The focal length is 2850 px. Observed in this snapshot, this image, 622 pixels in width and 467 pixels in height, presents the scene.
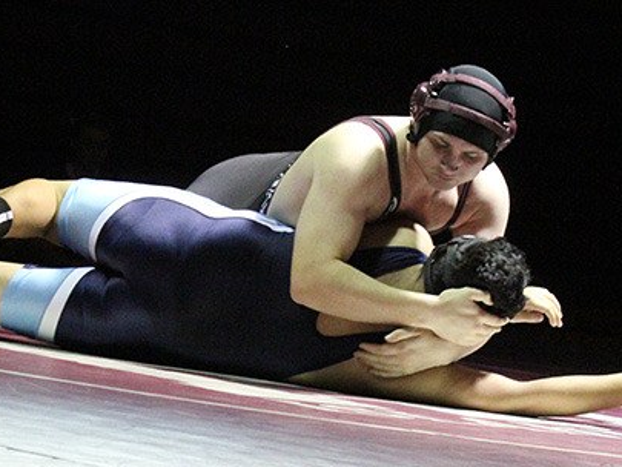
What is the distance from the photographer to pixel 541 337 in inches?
481

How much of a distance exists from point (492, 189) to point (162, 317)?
79cm

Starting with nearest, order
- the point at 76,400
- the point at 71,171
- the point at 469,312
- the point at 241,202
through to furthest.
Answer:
the point at 76,400, the point at 469,312, the point at 241,202, the point at 71,171

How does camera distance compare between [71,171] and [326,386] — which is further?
[71,171]

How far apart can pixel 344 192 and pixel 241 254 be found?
1.41 feet

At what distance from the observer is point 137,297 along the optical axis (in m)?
6.09

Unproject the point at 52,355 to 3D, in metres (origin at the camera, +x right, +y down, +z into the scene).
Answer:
(-0.53, 0.25, 5.83)

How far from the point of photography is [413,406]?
19.0ft

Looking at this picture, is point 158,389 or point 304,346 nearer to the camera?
point 158,389

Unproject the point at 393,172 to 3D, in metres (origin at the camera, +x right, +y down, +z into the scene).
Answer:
(0.17, -0.12, 5.76)

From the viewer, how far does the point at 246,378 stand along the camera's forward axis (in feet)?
19.8

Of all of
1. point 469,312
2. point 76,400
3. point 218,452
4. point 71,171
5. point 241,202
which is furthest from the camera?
point 71,171

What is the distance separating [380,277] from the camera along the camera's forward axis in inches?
229

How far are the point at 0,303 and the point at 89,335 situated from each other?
302 millimetres

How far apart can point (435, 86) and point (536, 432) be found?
83 cm

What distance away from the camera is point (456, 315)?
541cm

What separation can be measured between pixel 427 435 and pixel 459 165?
1.06m

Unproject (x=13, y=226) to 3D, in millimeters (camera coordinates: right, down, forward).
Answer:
(-655, -15, 6247)

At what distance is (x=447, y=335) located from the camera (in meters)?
5.49

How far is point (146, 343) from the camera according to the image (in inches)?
240

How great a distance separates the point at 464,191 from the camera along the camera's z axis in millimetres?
6133

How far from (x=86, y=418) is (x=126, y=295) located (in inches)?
83.1
